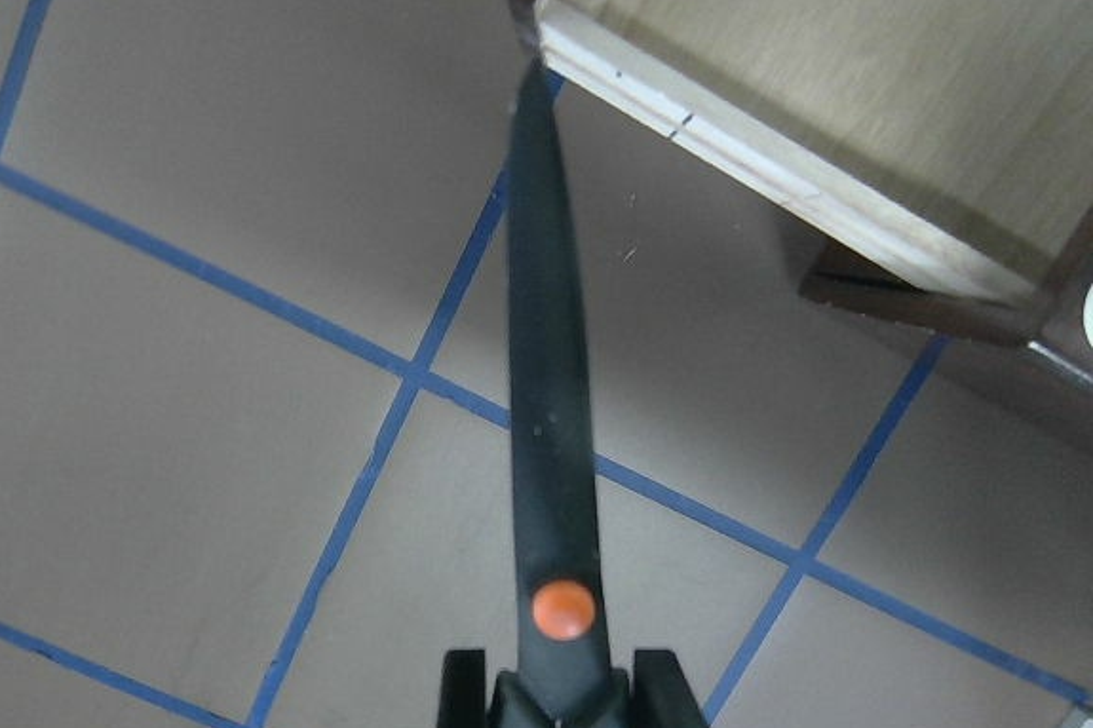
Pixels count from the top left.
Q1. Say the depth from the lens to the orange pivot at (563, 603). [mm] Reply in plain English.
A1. The distance from the camera to the orange pivot at (563, 603) is 140mm.

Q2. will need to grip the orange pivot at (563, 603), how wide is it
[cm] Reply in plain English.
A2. A grasp on the orange pivot at (563, 603) requires a jaw opening of about 1.0cm.

